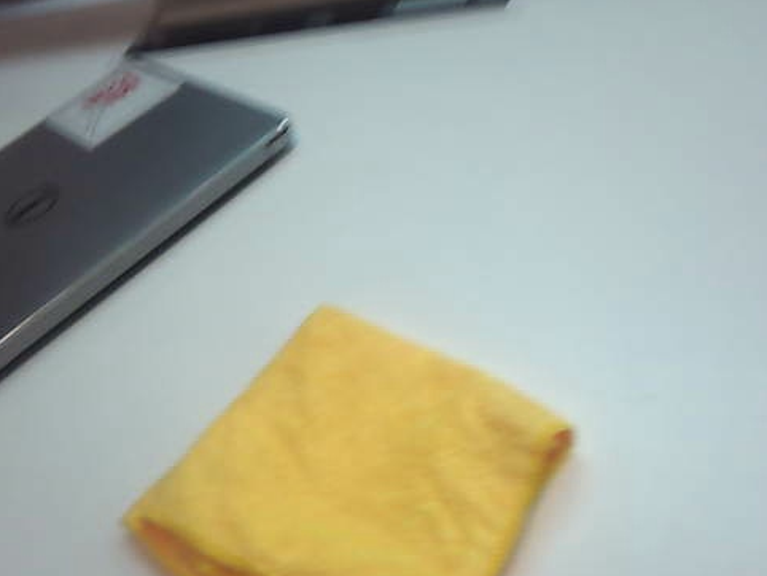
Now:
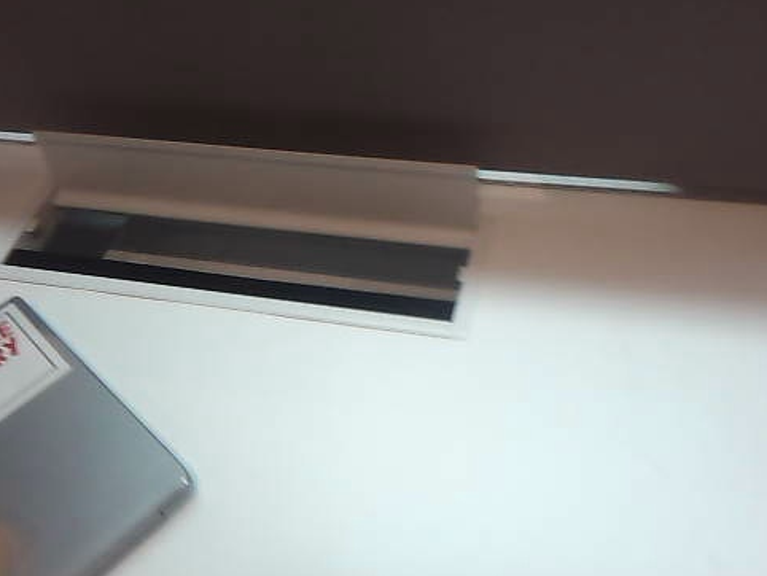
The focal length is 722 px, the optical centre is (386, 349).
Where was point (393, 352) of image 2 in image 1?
[458, 41]
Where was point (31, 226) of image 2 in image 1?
[144, 37]
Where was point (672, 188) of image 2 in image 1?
out of view
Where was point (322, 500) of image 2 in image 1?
[400, 134]
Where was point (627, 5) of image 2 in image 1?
out of view
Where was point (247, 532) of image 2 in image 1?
[336, 163]
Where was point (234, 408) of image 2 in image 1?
[321, 99]
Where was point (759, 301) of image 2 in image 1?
out of view
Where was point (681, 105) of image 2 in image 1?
out of view
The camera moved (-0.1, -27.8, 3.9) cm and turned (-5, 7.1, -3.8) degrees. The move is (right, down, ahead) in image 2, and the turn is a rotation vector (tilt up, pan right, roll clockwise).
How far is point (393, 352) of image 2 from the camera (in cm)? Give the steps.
Same point in image 1: (458, 41)
Lens distortion: small
Without the rotation = (458, 41) rotated by (5, -7.1, 3.8) degrees = (393, -31)
Disparity in y = -31 - 352 = -383 px
Pixels from centre = -31 - 349 = -380 px
Depth = (focal length * move down - pixels from centre * move ahead) / disparity = (722 * (-27.8) - (-380) * 3.9) / (-383) = (-20071.6 - (-1482)) / (-383) = -18589.6 / (-383) = 48.5 cm
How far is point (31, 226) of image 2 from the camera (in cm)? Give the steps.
Same point in image 1: (144, 37)
Lens distortion: small
Without the rotation = (144, 37) rotated by (5, -7.1, 3.8) degrees = (52, -80)
Disparity in y = -80 - 226 = -306 px
Pixels from centre = -80 - 349 = -429 px
Depth = (focal length * move down - pixels from centre * move ahead) / disparity = (722 * (-27.8) - (-429) * 3.9) / (-306) = (-20071.6 - (-1673.1)) / (-306) = -18398.5 / (-306) = 60.1 cm
